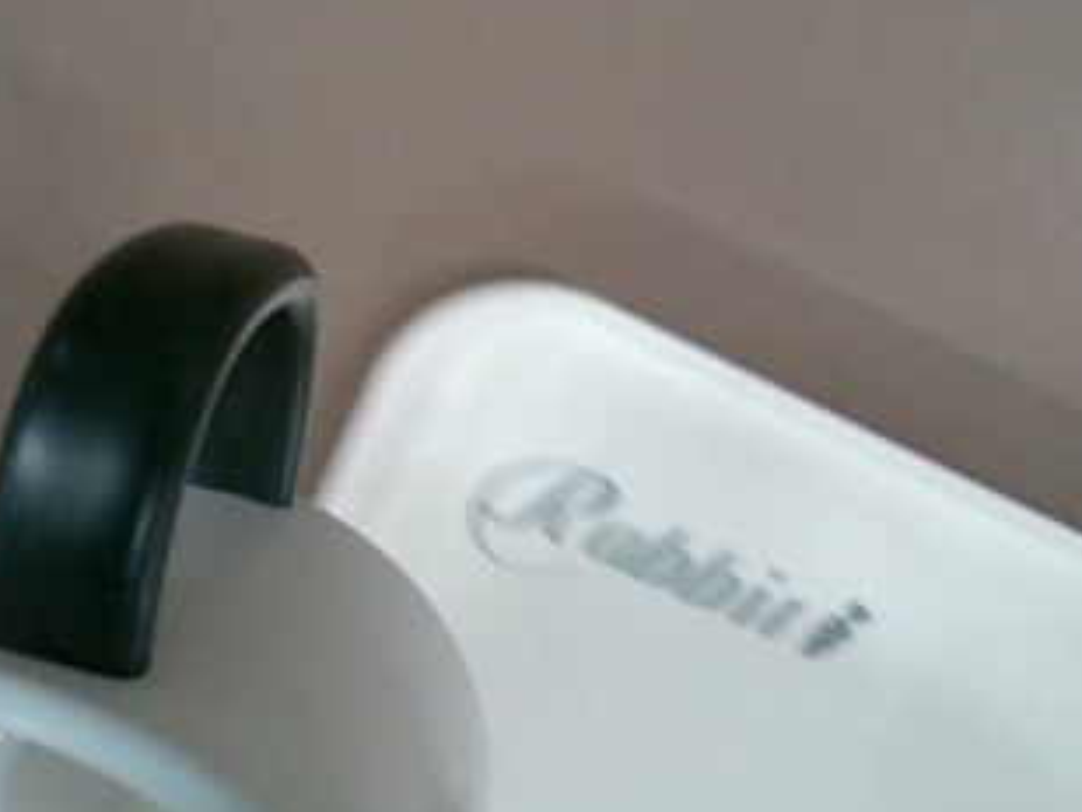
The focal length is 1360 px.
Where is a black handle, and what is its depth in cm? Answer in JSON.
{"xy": [166, 376], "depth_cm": 11.4}
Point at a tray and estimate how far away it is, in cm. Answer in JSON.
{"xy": [884, 768], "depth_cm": 30.0}
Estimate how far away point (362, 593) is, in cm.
16.4
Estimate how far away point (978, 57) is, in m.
0.26
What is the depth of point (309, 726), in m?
0.13
